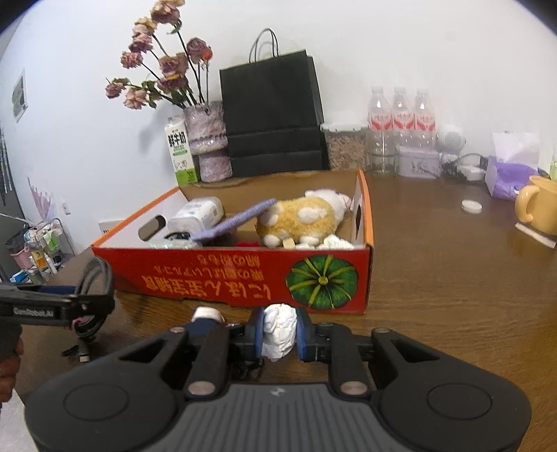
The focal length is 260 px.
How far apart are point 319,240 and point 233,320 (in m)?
0.137

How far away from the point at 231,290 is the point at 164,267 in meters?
0.074

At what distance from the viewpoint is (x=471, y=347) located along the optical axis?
0.159 meters

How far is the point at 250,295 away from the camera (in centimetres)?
23.4

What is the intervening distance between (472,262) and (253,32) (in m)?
0.786

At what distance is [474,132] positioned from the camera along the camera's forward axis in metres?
0.520

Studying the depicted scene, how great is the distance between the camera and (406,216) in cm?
36.9

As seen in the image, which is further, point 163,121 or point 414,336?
point 163,121

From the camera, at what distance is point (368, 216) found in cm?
22.4

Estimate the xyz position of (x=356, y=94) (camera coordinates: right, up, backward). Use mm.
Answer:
(210, 427, -590)

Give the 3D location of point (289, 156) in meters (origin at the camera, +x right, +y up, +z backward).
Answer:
(0.026, 0.240, -0.627)

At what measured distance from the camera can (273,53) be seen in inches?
20.66

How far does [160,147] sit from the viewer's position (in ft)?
2.808

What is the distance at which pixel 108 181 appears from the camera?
1027 mm

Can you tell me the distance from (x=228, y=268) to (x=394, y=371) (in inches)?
6.95

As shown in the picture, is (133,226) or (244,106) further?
(244,106)

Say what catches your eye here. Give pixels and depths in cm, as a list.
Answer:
- crumpled white paper wad (278,330): 11.9 cm
- milk carton (180,153): 73.1 cm
- black paper bag (274,114): 58.5 cm
- yellow-and-white plush toy (299,219): 29.7 cm
- red cardboard box (243,281): 22.5 cm
- purple cloth (236,220): 26.9 cm
